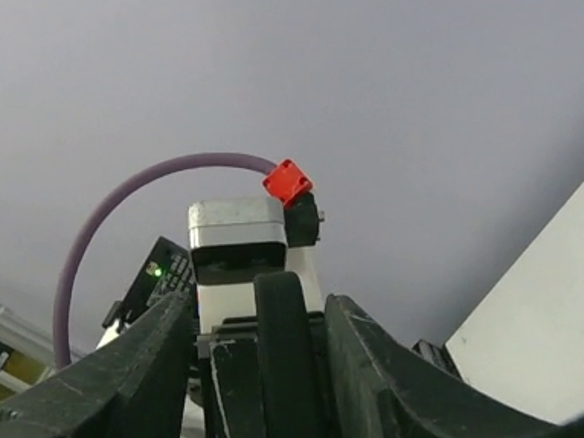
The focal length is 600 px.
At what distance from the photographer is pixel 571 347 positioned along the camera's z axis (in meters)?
0.61

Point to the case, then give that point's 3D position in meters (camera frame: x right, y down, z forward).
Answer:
(290, 385), at (0.000, 0.034, 0.123)

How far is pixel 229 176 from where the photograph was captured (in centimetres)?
78.4

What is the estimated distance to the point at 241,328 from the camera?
271 millimetres

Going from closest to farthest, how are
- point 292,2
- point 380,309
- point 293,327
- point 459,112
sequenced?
point 293,327 < point 292,2 < point 459,112 < point 380,309

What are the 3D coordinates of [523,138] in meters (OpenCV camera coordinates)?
(0.300, -0.104, 0.788)

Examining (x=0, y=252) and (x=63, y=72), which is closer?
(x=63, y=72)

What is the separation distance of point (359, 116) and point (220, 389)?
1.857 feet

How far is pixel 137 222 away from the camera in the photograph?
0.80m

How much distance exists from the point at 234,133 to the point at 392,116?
203 mm

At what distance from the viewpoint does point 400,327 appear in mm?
871

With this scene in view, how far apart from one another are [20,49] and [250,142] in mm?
303

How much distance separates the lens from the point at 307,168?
788 mm

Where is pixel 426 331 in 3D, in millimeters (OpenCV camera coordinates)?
(194, 164, 876)

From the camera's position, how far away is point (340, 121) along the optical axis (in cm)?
76.9

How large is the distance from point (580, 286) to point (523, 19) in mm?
328

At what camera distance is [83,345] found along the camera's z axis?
2.814 ft
